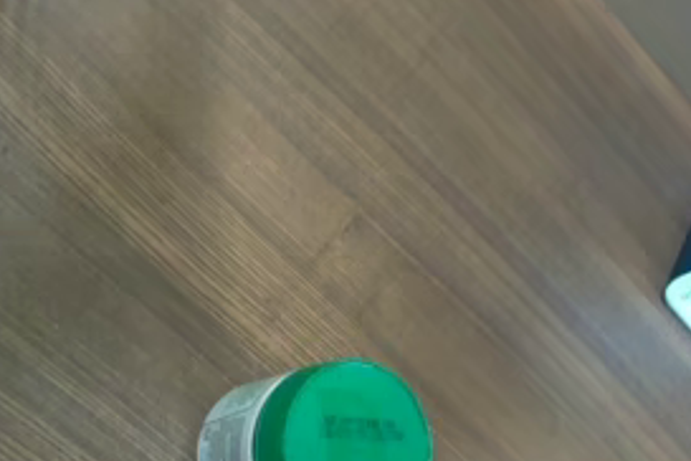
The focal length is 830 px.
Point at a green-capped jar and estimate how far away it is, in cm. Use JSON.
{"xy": [317, 436], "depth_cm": 29.6}
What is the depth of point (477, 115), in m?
0.490
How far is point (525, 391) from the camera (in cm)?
46.1
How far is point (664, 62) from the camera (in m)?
0.588
